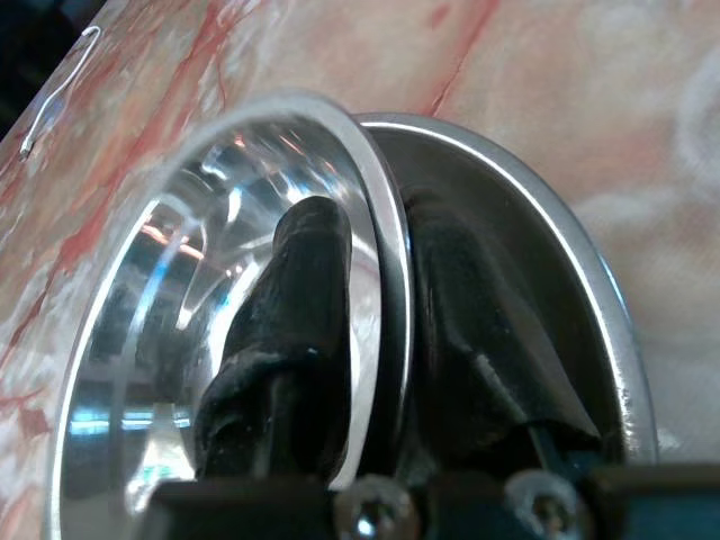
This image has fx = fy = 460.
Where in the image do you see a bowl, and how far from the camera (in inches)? <203, 281>, 6.5 inches
